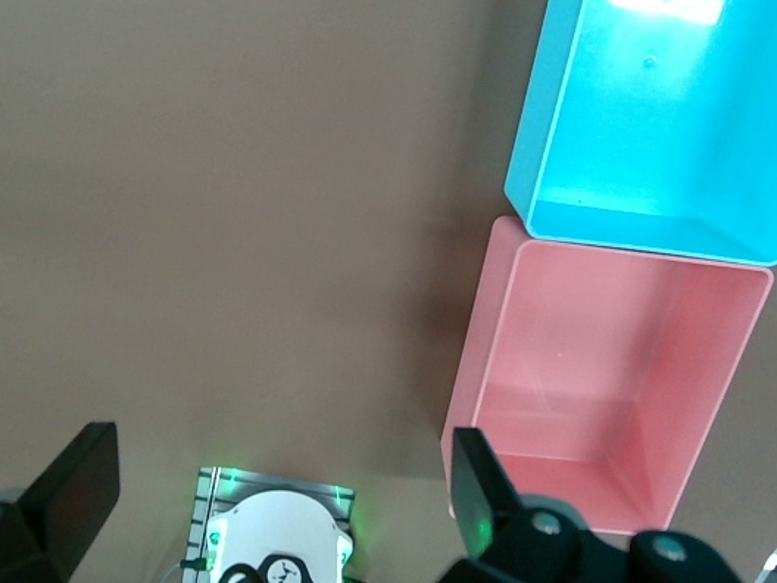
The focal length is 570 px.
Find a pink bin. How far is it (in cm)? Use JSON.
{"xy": [599, 358], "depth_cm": 65.3}
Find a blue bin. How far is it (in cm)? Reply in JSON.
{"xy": [655, 147], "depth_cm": 57.5}
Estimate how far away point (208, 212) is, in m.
0.59
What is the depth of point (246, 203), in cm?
58.8
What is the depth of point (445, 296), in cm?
62.6
